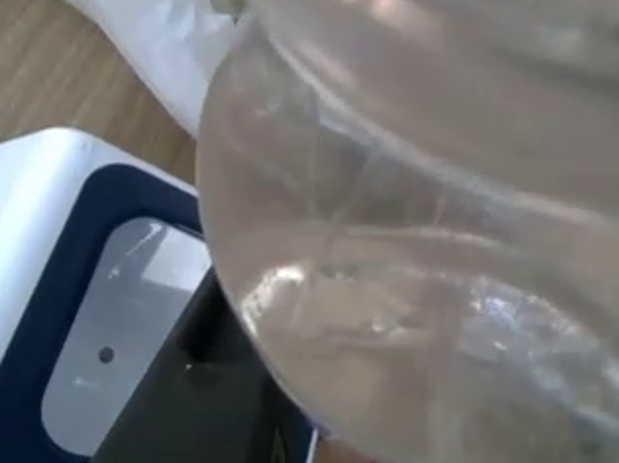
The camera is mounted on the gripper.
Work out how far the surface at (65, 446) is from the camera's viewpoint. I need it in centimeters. Roughly 19.3 cm
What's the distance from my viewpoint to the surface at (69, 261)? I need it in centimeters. Roughly 19.8 cm
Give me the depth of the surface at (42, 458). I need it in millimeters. Roughly 190 mm
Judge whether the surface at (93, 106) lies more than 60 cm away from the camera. No
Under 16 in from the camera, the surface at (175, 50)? Yes
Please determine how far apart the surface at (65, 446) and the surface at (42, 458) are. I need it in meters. Roughly 0.006 m
